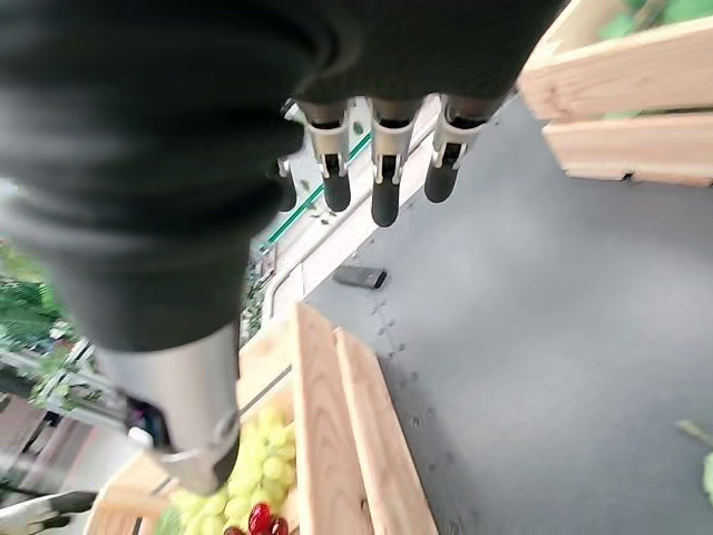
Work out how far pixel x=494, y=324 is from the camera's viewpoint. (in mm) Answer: 363
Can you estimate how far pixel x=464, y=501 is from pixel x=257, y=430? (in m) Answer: 0.280
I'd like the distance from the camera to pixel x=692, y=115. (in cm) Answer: 24.2
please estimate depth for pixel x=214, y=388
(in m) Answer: 0.066
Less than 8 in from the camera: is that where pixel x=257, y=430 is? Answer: no
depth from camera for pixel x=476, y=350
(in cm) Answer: 36.0
